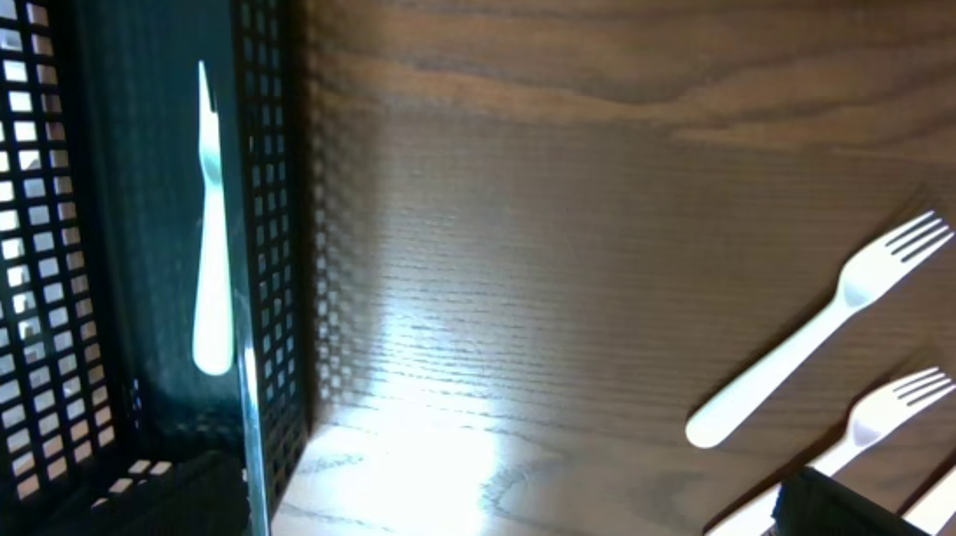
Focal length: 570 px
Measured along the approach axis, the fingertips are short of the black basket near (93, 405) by seventeen centimetres.
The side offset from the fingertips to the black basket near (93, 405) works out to twenty-two centimetres left.
